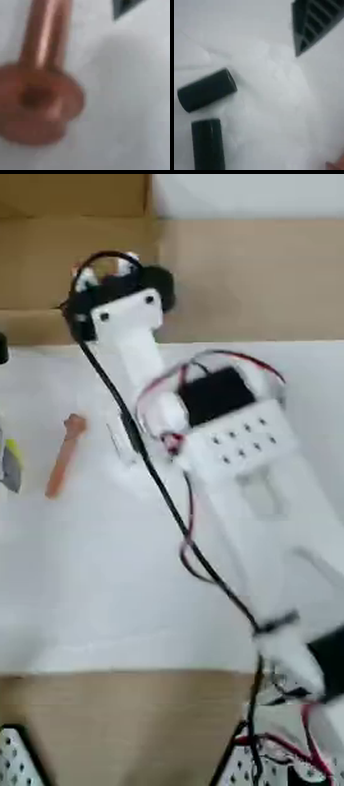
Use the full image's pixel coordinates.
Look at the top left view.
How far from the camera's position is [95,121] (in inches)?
6.09

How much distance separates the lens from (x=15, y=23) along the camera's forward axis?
12.7cm

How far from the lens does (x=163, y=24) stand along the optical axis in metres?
0.123

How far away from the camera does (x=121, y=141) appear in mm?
161

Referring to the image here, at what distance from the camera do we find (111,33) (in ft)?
0.417

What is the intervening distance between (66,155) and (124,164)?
0.127 ft

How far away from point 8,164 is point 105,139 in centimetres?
6.7

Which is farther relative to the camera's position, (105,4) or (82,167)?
(82,167)

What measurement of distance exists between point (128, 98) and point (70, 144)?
1.96 inches

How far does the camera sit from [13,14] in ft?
0.408

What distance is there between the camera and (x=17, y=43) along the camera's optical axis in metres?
0.132

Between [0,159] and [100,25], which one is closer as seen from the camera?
[100,25]

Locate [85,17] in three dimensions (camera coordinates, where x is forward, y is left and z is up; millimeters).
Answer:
(124, 0, 34)

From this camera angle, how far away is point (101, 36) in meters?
0.128

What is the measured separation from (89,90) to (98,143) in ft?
0.128

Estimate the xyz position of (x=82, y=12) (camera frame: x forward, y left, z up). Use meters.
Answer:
(0.123, 0.001, 0.036)
